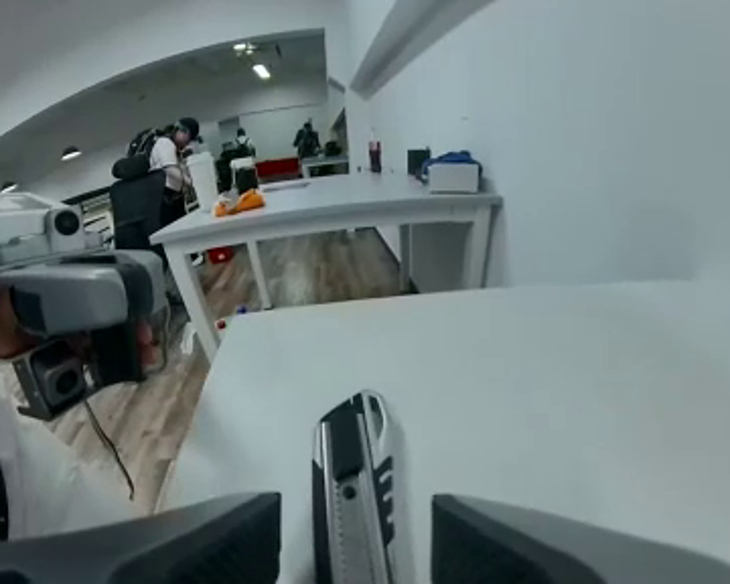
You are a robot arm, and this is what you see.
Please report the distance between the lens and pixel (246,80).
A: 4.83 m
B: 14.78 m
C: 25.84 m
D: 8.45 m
A
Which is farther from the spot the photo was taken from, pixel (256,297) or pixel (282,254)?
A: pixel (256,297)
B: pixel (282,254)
B
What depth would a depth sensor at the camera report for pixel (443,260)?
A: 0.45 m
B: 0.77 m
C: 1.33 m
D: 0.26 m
C
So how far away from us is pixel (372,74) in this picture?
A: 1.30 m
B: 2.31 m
B
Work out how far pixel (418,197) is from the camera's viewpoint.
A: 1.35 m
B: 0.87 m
B
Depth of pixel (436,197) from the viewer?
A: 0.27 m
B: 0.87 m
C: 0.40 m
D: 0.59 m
B
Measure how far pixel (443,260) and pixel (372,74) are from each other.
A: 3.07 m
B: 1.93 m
B
